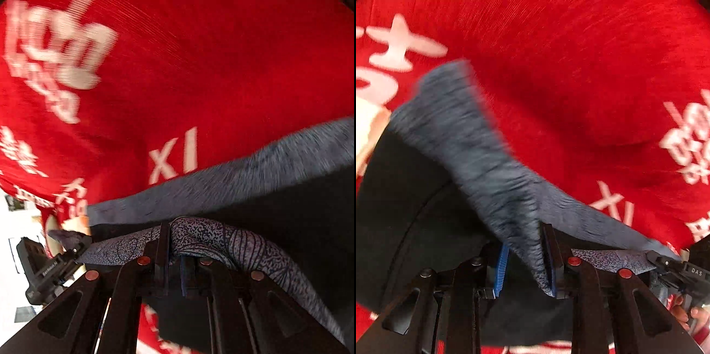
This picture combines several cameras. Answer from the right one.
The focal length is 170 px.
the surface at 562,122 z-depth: 19.5 cm
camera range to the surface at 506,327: 12.6 cm
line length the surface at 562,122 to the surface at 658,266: 23.4 cm
